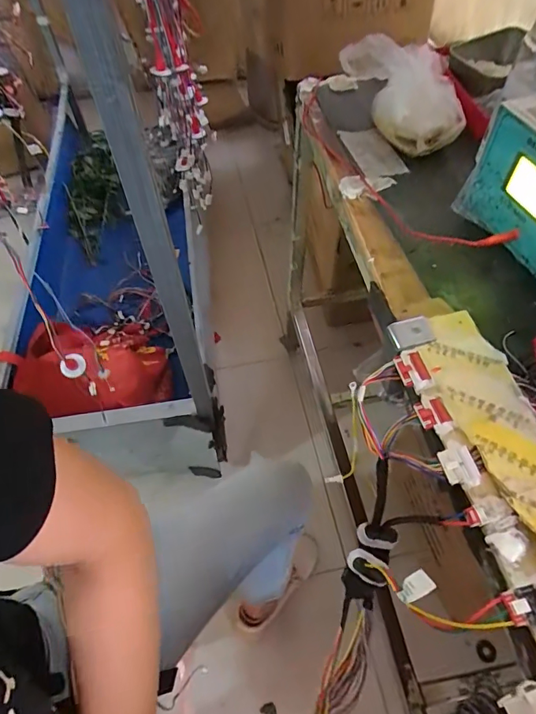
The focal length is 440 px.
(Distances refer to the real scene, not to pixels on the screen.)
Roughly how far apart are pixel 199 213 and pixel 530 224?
1030 mm

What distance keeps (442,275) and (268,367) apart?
927 millimetres

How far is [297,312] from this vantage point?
1.195 metres

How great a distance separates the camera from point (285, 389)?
54.33 inches

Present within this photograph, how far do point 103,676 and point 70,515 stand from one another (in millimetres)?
125

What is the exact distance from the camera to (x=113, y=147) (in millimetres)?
450

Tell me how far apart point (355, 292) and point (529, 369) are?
0.742 metres

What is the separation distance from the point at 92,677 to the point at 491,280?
1.690 ft

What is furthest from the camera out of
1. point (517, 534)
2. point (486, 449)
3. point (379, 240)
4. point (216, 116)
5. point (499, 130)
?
point (216, 116)

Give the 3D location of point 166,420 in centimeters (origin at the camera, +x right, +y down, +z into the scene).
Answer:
(-20.1, 12.5, 87.3)

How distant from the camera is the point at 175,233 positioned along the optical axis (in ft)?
4.761

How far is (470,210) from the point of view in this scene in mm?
509

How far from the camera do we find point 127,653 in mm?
326

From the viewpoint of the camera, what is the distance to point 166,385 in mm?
1113

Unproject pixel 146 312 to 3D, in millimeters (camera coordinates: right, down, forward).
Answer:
(-368, -135, 1338)

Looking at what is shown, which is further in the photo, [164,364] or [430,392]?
[164,364]

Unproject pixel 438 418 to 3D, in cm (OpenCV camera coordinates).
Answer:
(14.6, 5.3, 37.9)

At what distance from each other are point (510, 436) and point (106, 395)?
89.6cm

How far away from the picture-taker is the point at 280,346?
4.590 feet

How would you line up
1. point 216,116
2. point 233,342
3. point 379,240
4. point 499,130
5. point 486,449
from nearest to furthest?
point 486,449 → point 499,130 → point 379,240 → point 233,342 → point 216,116

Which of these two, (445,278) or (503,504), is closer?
(503,504)

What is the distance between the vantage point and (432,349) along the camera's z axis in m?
0.421

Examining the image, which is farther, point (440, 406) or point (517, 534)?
point (440, 406)
